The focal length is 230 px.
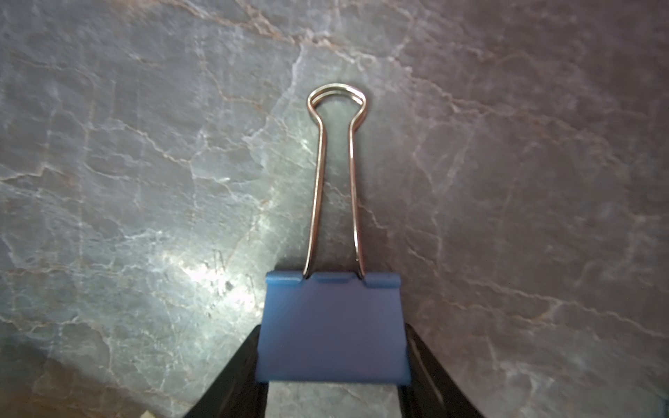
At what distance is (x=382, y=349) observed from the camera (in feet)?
0.264

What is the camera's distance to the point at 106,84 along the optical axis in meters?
0.090

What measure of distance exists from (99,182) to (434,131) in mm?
133

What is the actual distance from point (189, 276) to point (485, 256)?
0.399 feet

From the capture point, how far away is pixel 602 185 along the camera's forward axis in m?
0.091

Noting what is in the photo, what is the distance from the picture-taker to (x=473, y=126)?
9.0 centimetres

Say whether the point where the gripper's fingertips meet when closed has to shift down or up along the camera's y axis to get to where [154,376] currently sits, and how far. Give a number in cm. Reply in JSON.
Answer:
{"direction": "down", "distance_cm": 1.9}

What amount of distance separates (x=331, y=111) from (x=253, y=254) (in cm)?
6.2

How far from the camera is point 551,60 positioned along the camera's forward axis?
8.7 cm

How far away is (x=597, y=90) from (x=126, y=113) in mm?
179

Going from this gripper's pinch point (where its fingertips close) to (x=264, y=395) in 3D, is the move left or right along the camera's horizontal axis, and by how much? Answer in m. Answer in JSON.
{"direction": "left", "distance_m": 0.025}

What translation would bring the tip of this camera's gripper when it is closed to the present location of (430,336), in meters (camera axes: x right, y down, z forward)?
(0.041, 0.001, 0.003)

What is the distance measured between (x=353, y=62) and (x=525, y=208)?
86mm

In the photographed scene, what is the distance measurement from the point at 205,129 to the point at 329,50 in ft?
0.180

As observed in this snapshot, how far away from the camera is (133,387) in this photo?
4.07 inches

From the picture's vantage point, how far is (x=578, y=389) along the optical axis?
100 millimetres

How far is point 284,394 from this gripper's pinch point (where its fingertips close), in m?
0.034

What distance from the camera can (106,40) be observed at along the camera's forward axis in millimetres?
88

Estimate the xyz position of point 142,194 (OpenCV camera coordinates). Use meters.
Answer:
(-0.075, -0.004, 0.094)

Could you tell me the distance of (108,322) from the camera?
100mm

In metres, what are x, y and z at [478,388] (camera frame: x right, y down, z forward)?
(0.064, 0.073, 0.101)

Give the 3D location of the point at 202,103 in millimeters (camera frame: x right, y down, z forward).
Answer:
(-49, -37, 90)
